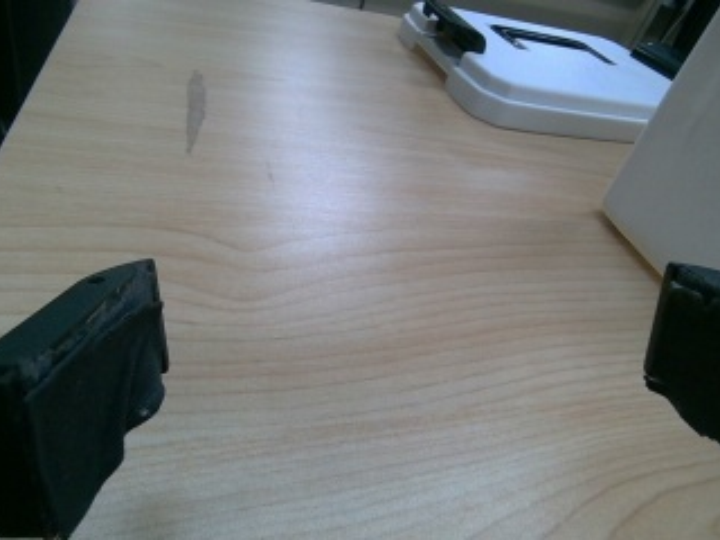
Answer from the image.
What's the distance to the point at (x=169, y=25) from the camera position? 348 millimetres from the camera.
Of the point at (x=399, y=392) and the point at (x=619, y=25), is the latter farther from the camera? yes
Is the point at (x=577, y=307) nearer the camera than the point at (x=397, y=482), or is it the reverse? The point at (x=397, y=482) is nearer the lens.
